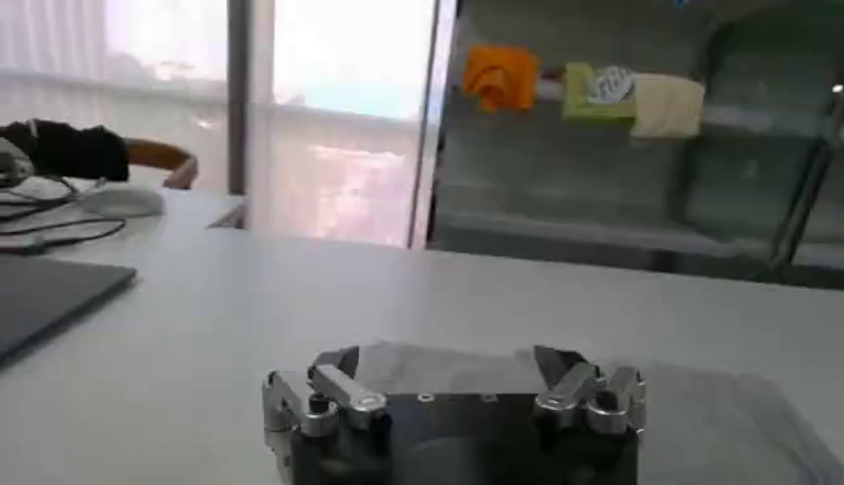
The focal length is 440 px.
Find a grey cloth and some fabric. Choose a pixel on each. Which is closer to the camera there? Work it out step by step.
Grey cloth: pixel (728, 435), depth ≈ 30.0 cm
Fabric: pixel (669, 95), depth ≈ 111.9 cm
Comparison: 30.0 < 111.9
Closer: grey cloth
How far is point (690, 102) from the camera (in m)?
1.127
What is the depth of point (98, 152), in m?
1.407
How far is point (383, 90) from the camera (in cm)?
160.3
